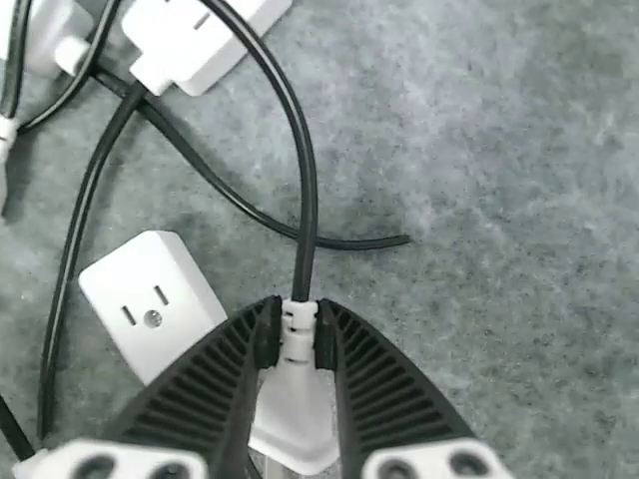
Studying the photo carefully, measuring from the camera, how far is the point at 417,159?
0.519 ft

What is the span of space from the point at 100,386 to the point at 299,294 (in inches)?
3.42

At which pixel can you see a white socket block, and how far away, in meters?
[151, 299], 0.139 meters

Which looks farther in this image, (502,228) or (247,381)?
(502,228)

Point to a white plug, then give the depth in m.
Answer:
(293, 400), 0.131 m

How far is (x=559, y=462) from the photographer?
0.162m

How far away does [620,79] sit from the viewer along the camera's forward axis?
0.157 metres

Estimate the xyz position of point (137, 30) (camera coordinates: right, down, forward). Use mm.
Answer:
(-59, -64, 138)

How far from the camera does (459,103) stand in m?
0.157

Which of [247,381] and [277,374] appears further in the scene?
[277,374]

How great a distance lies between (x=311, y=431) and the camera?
0.134m

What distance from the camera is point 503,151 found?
158mm

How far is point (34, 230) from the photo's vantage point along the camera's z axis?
6.24 inches

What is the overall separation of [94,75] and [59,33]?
0.015 m

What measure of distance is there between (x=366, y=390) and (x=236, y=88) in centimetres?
11.2

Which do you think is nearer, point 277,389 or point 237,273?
point 277,389

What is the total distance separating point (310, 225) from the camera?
126mm

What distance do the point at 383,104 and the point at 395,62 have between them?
0.049 feet

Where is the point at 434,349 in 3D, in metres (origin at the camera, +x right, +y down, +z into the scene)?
(0.037, 0.039, 0.161)
